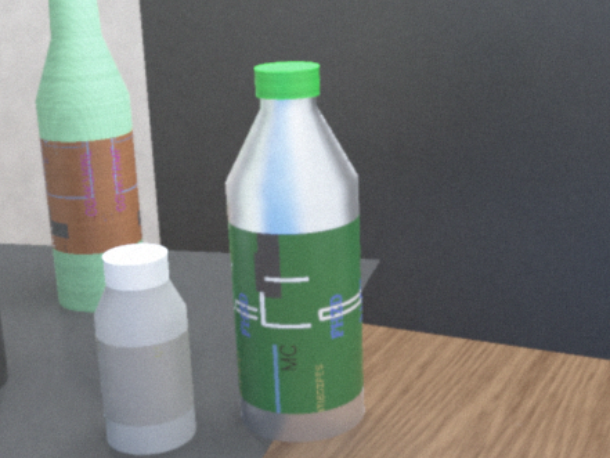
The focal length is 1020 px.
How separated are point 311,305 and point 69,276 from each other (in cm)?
25.5

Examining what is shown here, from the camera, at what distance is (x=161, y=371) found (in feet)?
1.58

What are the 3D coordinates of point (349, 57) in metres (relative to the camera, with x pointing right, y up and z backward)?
(0.040, 0.156, -0.927)

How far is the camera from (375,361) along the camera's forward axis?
1.919 feet

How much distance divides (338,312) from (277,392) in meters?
0.05

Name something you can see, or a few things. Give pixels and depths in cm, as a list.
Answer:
- bottle [144,353]: 47.8 cm

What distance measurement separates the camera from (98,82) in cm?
64.6

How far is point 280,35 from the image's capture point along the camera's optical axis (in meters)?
0.95

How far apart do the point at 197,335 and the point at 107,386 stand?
146 mm

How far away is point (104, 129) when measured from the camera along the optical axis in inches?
25.59

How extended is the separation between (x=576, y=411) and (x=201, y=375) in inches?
8.08

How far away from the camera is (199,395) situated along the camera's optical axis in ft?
1.81

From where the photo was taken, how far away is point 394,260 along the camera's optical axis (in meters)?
0.96

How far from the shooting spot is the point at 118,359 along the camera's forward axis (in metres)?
0.48

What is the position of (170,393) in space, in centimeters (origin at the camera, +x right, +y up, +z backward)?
(-6.4, -7.9, -48.9)
